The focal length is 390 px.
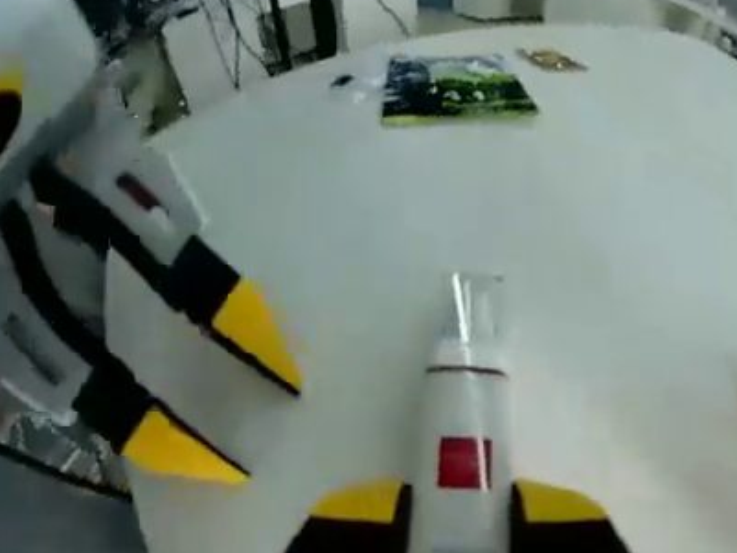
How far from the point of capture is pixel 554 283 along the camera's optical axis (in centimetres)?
17.3

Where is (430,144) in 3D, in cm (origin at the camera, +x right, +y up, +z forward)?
(4.5, 10.5, 28.8)

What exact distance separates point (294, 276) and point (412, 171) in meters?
0.115

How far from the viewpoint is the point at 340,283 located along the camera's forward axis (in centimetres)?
19.3

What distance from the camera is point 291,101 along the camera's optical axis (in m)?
0.419

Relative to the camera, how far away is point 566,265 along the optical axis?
7.10 inches

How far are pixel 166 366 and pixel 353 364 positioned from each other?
0.100 metres

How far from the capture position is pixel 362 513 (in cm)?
8.6

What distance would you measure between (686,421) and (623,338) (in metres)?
0.049

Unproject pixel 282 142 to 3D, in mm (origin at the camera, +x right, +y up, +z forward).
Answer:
(-82, 121, 331)

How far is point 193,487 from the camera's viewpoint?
12.9cm

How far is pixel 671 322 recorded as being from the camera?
144 millimetres

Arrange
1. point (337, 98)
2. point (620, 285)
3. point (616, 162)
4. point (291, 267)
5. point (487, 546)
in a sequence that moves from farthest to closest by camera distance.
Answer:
point (337, 98) → point (616, 162) → point (291, 267) → point (620, 285) → point (487, 546)

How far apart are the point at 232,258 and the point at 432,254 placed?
11.8cm

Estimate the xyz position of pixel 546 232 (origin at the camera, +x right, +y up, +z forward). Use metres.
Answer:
(0.099, 0.027, 0.200)

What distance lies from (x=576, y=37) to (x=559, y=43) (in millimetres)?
141

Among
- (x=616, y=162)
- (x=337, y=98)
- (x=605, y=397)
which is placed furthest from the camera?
(x=337, y=98)

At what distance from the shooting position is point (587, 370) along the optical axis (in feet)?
0.450

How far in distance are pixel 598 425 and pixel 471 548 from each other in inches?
2.95

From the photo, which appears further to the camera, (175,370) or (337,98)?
(337,98)

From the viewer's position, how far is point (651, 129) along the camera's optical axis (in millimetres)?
301

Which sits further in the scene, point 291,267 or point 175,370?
point 291,267
